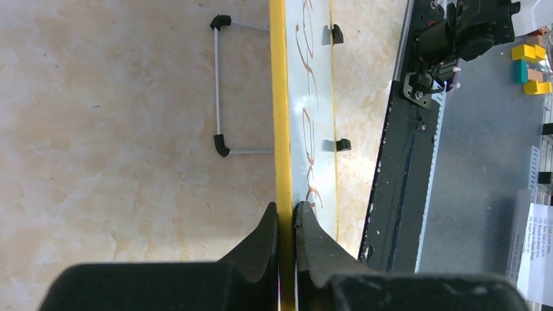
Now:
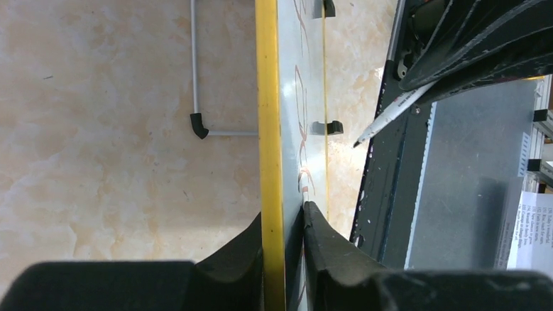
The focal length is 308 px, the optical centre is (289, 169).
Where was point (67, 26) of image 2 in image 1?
[112, 63]
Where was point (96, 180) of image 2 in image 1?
[132, 194]
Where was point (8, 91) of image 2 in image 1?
[64, 119]
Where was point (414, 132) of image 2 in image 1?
[420, 147]
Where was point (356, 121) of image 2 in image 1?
[364, 138]
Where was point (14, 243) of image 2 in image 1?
[66, 248]
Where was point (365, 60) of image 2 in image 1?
[372, 82]
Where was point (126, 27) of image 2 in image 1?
[160, 61]
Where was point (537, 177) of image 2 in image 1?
[549, 190]
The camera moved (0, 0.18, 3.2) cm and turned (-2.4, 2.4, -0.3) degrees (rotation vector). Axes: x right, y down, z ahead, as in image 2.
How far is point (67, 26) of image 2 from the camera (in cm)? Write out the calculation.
Match in image 1: (112, 63)
Lens distortion: small
Without the rotation = (112, 63) rotated by (2.4, -2.4, 0.3) degrees = (92, 44)
Shift in x = 92 - 67 = 25 px
Pixels from centre = 92 - 289 = -197 px
Depth = (focal length * move right - pixels from centre * move ahead) / shift = (308 * 0 - (-197) * 3.2) / 25 = (0 - (-630.4)) / 25 = 630.4 / 25 = 25.2 cm
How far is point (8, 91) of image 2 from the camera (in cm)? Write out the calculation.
Match in image 1: (64, 119)
Lens distortion: small
Without the rotation = (64, 119) rotated by (2.4, -2.4, 0.3) degrees = (42, 103)
Shift in x = 42 - 8 = 34 px
Pixels from centre = 42 - 289 = -247 px
Depth = (focal length * move right - pixels from centre * move ahead) / shift = (308 * 0 - (-247) * 3.2) / 34 = (0 - (-790.4)) / 34 = 790.4 / 34 = 23.2 cm
